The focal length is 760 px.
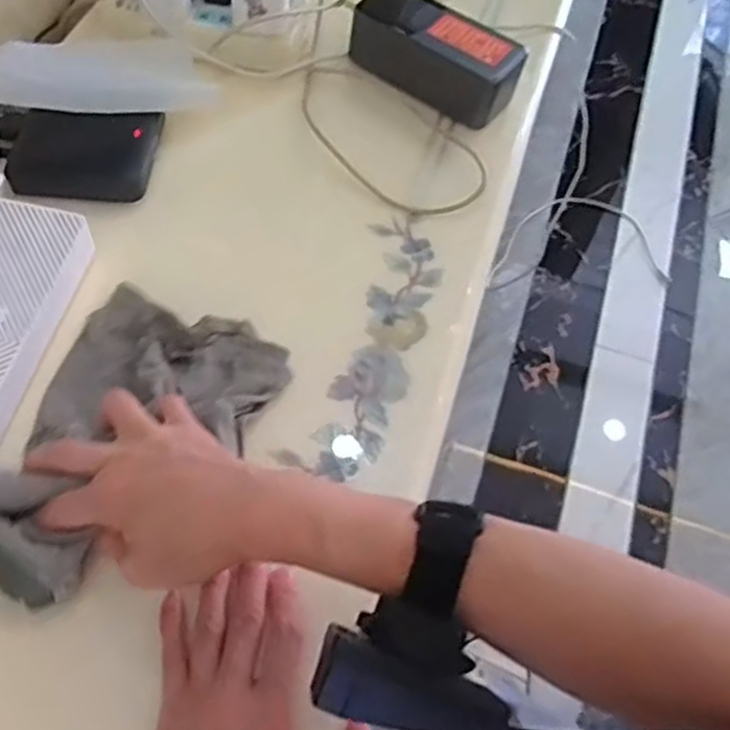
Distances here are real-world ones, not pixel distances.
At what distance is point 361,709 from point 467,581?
6.2 cm

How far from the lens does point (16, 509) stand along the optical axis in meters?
0.39

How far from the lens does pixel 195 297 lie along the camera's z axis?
1.613 feet

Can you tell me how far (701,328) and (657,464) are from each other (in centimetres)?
22.9

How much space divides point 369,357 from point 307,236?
0.334 feet

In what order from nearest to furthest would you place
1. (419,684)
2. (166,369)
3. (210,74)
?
(419,684) → (166,369) → (210,74)

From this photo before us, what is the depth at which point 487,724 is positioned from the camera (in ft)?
0.99

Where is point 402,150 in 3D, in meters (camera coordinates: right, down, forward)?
(0.028, -0.166, 0.588)

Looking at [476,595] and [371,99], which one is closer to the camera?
[476,595]

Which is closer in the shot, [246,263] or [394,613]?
[394,613]

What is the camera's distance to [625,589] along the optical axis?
30.9 centimetres

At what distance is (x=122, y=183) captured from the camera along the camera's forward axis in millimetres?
522

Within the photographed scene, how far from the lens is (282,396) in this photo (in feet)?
1.50

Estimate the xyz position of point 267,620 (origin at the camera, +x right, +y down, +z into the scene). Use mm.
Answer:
(-48, 123, 376)

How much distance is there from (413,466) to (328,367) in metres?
0.08

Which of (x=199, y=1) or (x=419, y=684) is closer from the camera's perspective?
(x=419, y=684)

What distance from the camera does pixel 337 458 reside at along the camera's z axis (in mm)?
448

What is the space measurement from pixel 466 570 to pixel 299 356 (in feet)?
0.65

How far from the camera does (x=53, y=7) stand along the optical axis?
0.67 m

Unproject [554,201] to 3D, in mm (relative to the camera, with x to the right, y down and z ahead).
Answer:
(301, -268, 1269)

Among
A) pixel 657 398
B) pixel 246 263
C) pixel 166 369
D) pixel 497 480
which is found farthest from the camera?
pixel 657 398

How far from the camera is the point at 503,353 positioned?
1097 mm

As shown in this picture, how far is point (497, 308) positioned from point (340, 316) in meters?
0.68
